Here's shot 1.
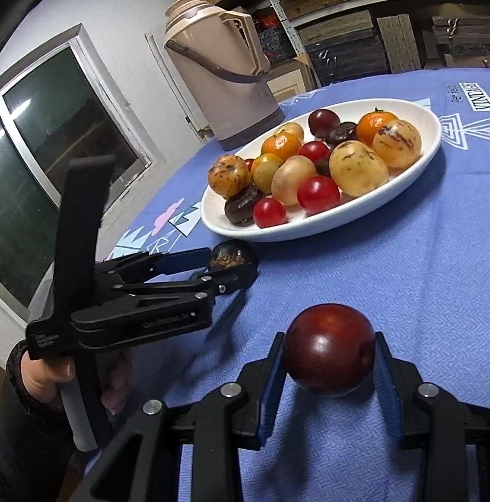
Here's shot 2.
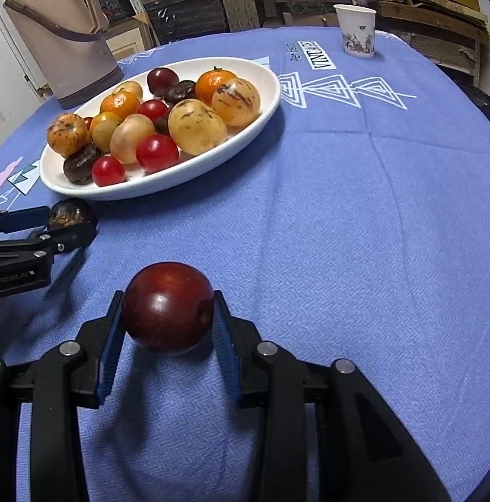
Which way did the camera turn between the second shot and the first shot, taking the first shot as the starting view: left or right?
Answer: Right
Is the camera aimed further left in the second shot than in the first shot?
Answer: No
